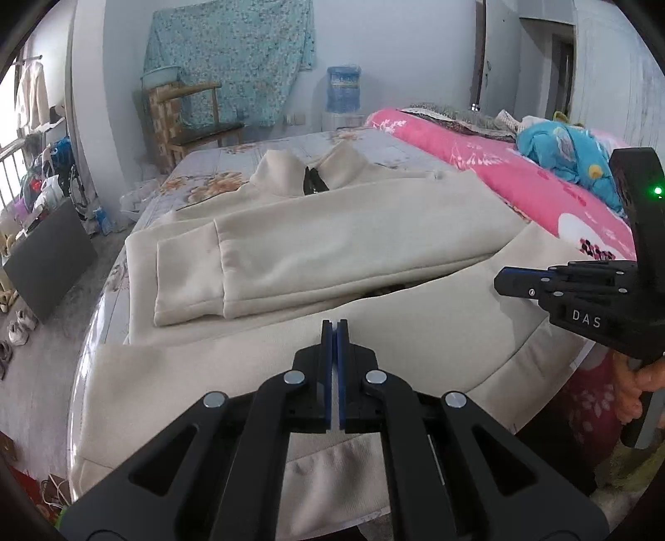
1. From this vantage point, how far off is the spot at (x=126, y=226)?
About 1170 mm from the camera.
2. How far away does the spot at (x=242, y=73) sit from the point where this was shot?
That's 1391 mm.
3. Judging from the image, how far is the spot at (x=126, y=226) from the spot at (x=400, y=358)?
~1698 mm
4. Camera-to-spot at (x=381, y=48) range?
1503 mm, roughly.
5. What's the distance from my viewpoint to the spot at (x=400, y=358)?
It's roughly 136 mm from the lens.
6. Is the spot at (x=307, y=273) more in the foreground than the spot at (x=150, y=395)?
nope
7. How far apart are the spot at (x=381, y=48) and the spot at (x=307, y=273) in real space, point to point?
About 2246 mm apart.
